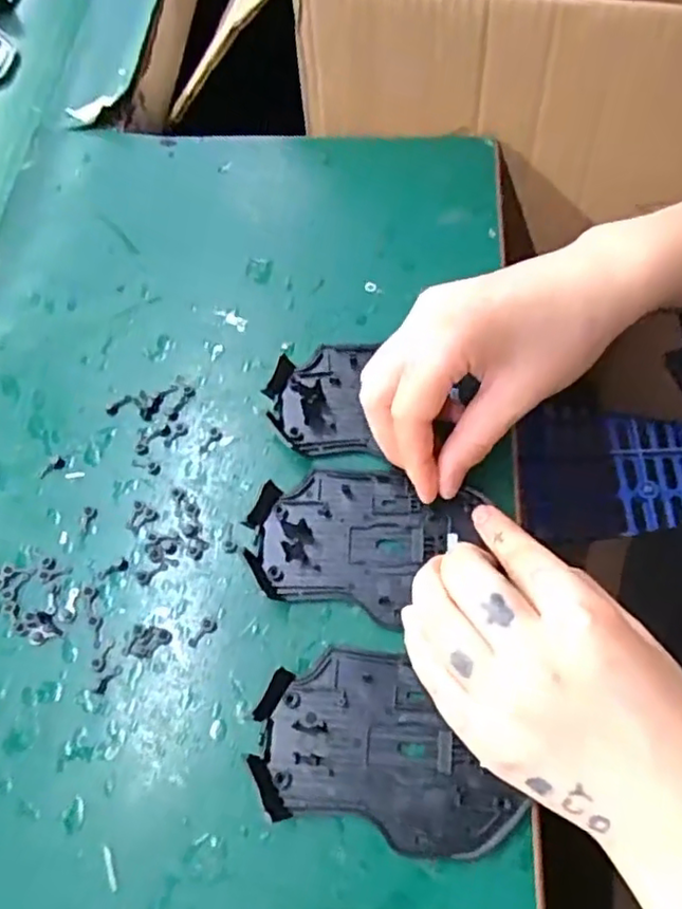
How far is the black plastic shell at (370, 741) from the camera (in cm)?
27.3
